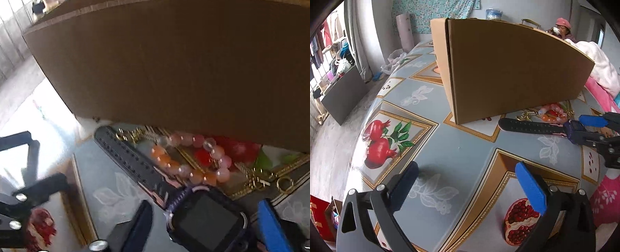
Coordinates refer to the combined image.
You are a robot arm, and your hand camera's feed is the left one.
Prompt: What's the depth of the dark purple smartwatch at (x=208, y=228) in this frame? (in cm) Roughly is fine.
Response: 11 centimeters

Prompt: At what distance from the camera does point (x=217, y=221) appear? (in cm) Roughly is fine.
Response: 11 centimeters

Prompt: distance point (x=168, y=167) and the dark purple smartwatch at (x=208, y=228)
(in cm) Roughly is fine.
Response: 6 centimeters

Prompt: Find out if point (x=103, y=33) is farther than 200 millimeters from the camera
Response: No

